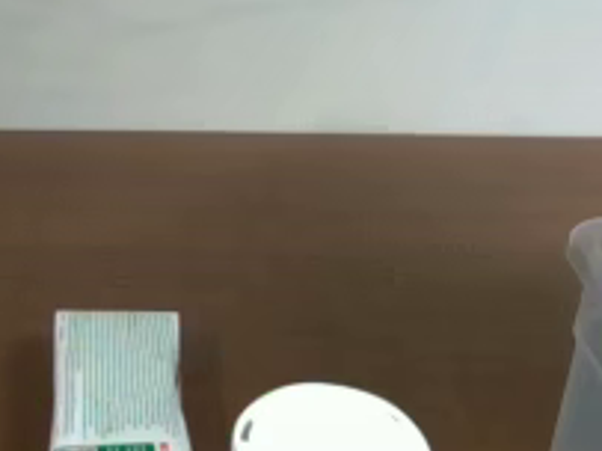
(1) How far does point <467, 75> lie from the point of view of this shot? A rough figure will do. Write numbers in words.
Solution: Sixty-four centimetres.
(2) Give the depth of point <567, 19> relative to the camera. A rough figure will do. Write numbers in words.
Solution: Sixty-three centimetres.
(3) What's the distance to point <455, 247> from the camera position? A rough figure will do. Write numbers in words.
Solution: Fifty-two centimetres.
(4) From the camera's point of view, is point <51, 226> more than 24 centimetres away? Write 1 for yes and 0 for no.
Solution: 1
(5) Is point <57, 440> more remote from the camera than point <72, 40>? Write 1 for yes and 0 for no.
Solution: 0
